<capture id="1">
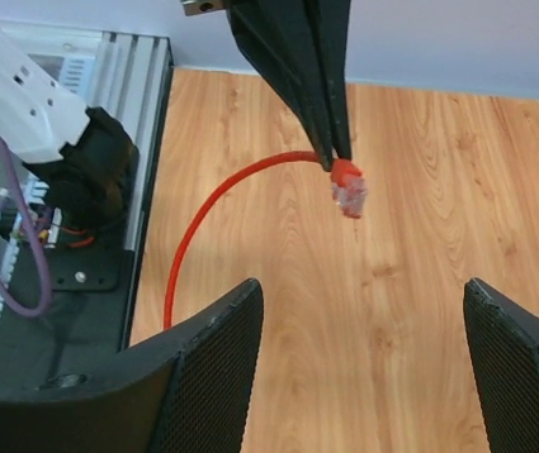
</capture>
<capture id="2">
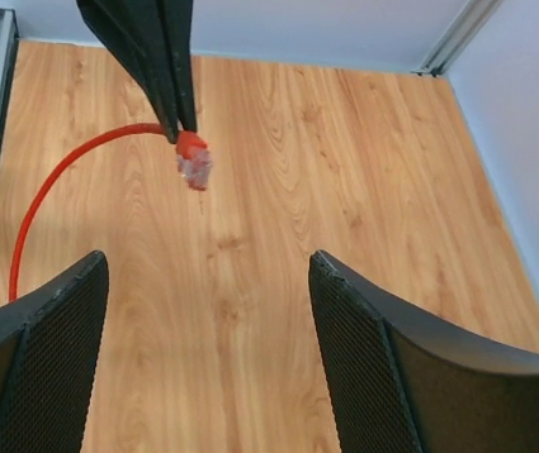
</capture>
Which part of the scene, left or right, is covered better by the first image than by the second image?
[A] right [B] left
B
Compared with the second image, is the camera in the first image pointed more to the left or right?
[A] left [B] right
A
